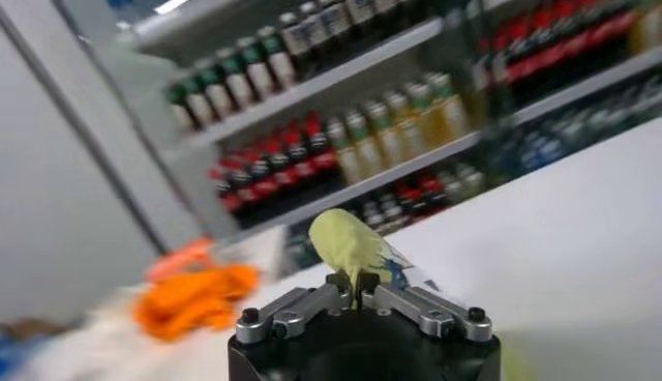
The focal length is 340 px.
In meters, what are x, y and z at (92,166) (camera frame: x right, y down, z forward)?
(-1.202, -0.149, 1.704)

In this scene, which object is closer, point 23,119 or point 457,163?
point 457,163

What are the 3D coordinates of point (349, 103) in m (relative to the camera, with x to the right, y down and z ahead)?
(0.070, -0.362, 1.335)

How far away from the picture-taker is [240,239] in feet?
3.776

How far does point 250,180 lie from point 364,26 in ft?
1.939

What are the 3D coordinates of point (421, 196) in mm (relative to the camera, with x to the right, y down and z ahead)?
(306, 1, 1155)

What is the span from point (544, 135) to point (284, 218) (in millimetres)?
949

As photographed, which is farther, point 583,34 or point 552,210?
point 583,34

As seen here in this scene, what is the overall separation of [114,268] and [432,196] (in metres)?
1.759

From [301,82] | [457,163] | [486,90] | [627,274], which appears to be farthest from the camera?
[457,163]

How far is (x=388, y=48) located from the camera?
98.8 centimetres

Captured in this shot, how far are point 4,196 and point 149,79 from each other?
1308 mm

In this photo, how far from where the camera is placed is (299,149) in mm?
1100

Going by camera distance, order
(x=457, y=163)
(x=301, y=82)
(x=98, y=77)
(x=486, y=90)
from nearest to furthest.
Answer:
(x=486, y=90)
(x=301, y=82)
(x=457, y=163)
(x=98, y=77)

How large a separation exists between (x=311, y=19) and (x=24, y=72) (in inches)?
58.39

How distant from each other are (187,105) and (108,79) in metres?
0.222

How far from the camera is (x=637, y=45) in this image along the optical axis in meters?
1.026

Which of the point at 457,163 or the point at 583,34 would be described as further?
the point at 457,163

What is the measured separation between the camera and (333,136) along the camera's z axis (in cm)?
108.7

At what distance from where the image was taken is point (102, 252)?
1.847 metres

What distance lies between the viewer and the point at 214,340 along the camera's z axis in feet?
1.927

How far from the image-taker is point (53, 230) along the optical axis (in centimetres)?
179.7

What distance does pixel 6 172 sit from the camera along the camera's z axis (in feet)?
5.565
